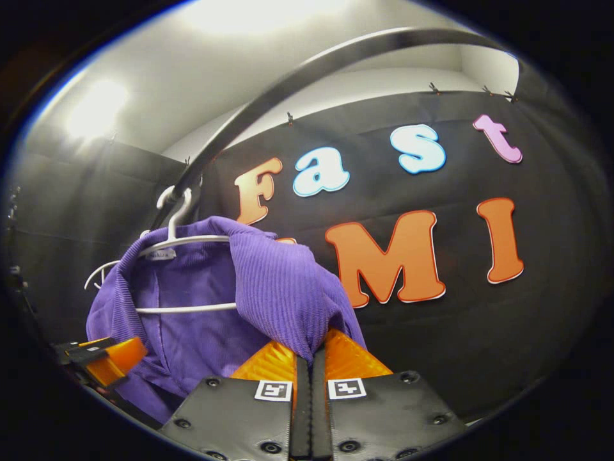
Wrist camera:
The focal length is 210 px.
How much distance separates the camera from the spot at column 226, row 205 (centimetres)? about 102.8 cm
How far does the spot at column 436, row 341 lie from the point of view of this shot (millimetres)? about 485 mm
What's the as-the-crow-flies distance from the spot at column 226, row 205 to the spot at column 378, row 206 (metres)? about 0.765 m
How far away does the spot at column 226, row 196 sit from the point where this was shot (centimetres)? about 104.5 cm
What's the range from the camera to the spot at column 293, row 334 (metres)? about 0.106 m
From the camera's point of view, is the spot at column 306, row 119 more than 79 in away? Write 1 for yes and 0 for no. 0
